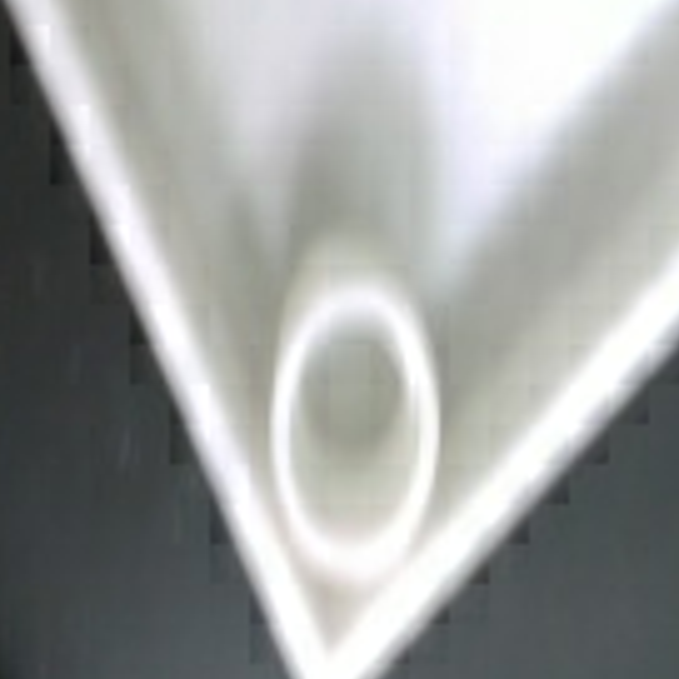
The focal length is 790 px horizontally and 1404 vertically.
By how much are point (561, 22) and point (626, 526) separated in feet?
0.250

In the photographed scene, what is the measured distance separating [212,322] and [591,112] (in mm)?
95

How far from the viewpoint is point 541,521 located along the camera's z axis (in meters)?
0.207

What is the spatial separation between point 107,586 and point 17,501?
0.99 inches

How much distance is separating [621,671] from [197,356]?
0.418 feet

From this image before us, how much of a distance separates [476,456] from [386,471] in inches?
0.85

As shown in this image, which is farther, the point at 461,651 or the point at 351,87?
the point at 461,651

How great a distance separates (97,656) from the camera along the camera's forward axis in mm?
206

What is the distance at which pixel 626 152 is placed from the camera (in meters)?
0.192

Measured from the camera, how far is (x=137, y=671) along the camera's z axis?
20.7cm

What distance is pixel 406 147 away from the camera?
192mm

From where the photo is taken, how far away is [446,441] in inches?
7.62

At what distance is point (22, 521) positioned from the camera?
7.86 inches

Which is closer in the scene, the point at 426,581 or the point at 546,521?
the point at 426,581

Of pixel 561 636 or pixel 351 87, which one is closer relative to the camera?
pixel 351 87

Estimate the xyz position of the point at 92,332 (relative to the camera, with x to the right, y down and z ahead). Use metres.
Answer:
(-0.061, -0.001, 0.194)

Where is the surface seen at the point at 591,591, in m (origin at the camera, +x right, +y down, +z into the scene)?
(0.068, 0.038, 0.210)

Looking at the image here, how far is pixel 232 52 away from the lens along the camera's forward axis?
0.610 ft

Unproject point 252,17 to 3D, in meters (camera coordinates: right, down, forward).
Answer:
(-0.020, -0.042, 0.185)

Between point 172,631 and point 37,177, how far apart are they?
0.073 metres

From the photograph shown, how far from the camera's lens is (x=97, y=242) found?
0.192 m
